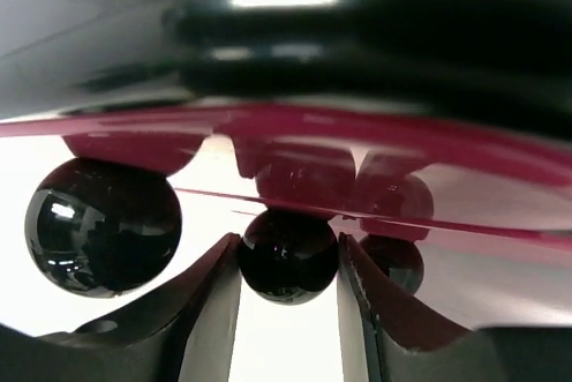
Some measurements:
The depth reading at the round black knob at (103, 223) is 8.7 centimeters.
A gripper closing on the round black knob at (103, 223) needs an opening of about 3.0 centimeters.
